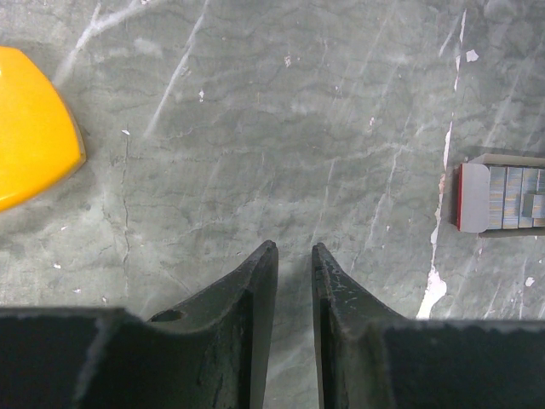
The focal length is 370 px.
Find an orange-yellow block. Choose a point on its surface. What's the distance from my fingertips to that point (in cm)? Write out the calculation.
Where the fingertips would meet: at (292, 250), depth ≈ 14.9 cm
Orange-yellow block: at (14, 138), depth ≈ 9.7 cm
Forward = object depth - fingertip depth = 9.7 - 14.9 = -5.2 cm
Right of the fingertips ≈ -7.3 cm
Down from the fingertips ≈ -3.6 cm
Distance = √(forward² + right² + down²) = √((-5.2)² + (-7.3)² + (-3.6)²) = 9.7 cm
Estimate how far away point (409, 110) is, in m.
0.178
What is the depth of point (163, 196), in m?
0.134
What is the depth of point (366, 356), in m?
0.041
